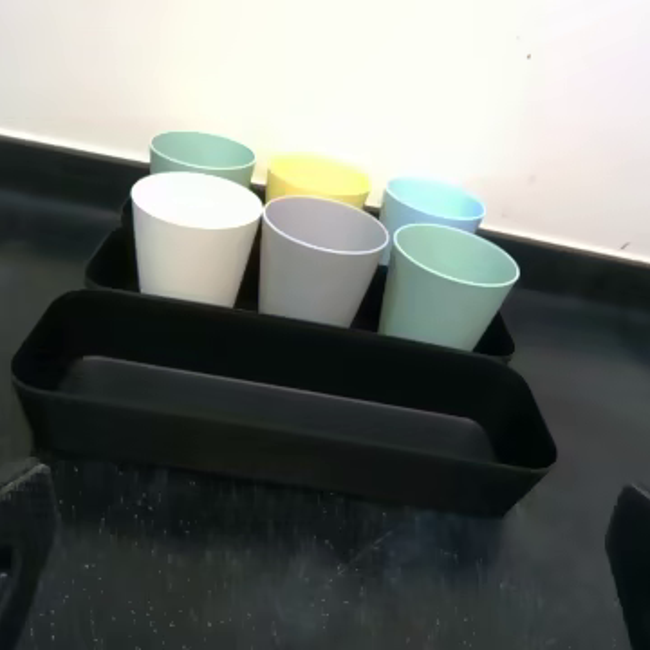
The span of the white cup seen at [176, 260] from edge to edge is 6.7cm.
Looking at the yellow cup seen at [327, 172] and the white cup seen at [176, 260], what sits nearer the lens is the white cup.
